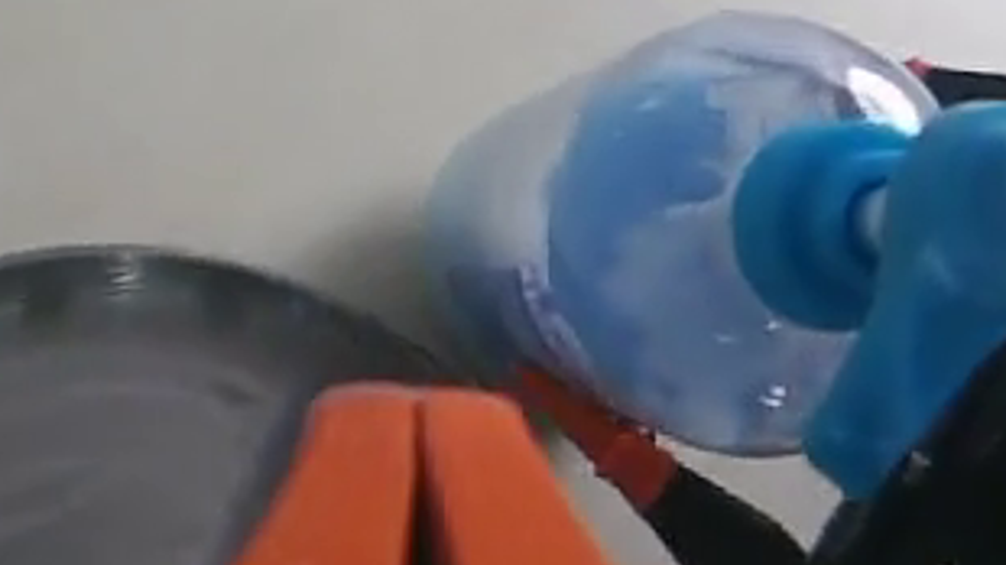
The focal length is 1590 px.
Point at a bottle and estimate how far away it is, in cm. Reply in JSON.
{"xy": [582, 245], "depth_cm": 31.8}
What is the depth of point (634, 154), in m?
0.312
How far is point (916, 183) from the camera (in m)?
0.236
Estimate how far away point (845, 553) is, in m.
0.330
